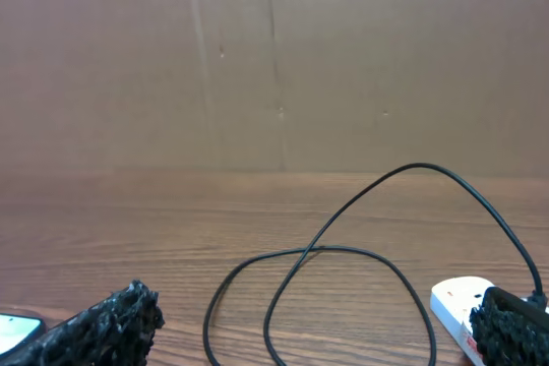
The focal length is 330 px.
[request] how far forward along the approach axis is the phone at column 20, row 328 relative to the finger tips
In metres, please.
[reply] 0.152 metres
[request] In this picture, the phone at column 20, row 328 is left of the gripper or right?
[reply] Left
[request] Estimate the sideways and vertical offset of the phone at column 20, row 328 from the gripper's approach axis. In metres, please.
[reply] 0.287 metres to the left, then 0.186 metres down
